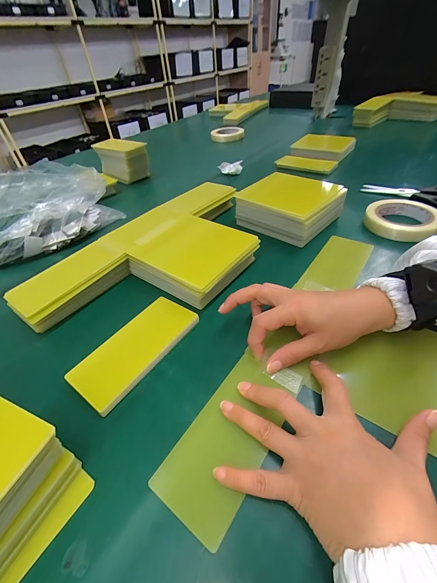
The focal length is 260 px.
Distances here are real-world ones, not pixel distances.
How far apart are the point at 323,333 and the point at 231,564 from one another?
18.3cm

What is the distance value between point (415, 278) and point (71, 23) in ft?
8.419

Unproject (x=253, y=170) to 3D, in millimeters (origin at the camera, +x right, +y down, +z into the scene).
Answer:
(91, -315, 678)

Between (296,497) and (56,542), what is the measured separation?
171 millimetres

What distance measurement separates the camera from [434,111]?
2.879 ft

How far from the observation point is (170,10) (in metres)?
1.953

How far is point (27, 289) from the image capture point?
0.335m

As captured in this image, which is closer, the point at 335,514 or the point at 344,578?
the point at 344,578

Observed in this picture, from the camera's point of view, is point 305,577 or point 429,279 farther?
point 429,279

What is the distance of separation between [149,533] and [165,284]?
0.821ft

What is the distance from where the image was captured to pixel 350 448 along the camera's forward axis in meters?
0.178

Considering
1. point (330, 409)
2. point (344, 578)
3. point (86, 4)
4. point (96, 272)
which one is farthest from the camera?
point (86, 4)

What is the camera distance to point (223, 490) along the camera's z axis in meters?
0.197

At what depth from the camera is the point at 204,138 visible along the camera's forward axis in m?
1.233

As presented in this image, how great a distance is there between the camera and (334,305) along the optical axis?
0.827 ft

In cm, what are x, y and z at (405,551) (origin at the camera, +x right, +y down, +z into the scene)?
(9.2, 12.7, 12.7)

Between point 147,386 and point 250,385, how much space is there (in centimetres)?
10.4

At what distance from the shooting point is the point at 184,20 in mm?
2033

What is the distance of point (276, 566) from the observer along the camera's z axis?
16.7 centimetres

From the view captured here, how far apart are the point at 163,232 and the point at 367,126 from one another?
0.903 m

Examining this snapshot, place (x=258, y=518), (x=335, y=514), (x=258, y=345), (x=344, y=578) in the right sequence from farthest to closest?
1. (x=258, y=345)
2. (x=258, y=518)
3. (x=335, y=514)
4. (x=344, y=578)

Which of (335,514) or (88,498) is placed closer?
(335,514)

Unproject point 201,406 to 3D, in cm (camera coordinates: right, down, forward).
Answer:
(-1.6, 10.8, 24.5)
